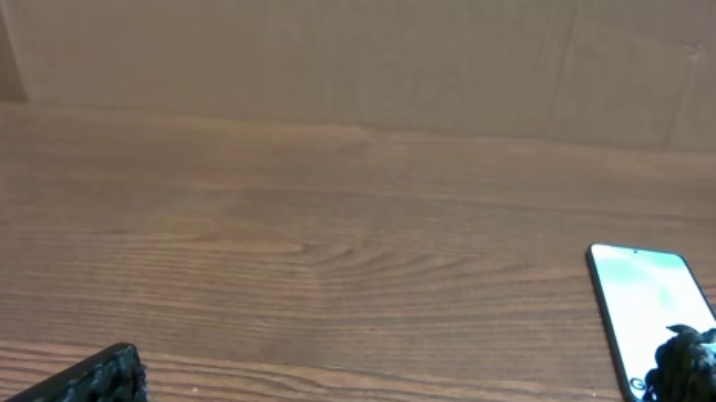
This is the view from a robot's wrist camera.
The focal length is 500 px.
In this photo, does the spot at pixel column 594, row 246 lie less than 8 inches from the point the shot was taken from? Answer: nope
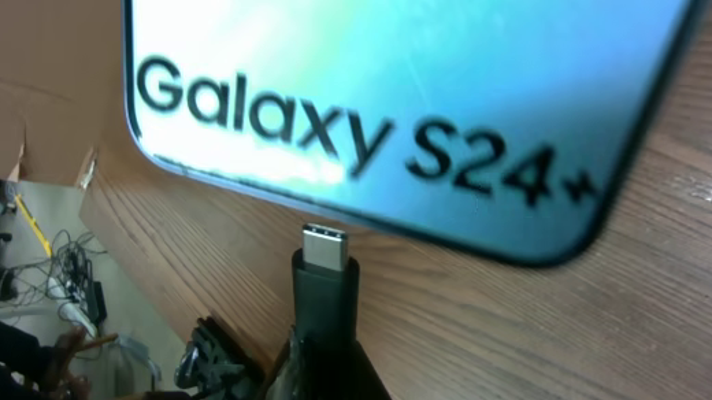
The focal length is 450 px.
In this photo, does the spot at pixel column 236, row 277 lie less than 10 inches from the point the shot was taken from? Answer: nope
